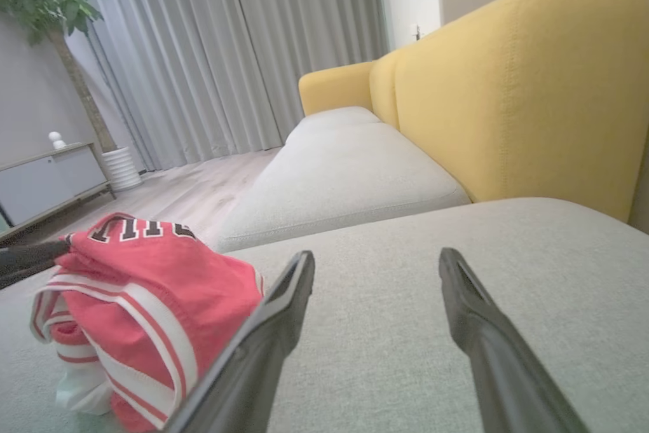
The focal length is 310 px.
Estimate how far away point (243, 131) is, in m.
3.526
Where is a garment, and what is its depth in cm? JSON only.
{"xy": [149, 285], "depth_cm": 20.3}
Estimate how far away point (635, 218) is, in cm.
63.6
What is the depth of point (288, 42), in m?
3.216
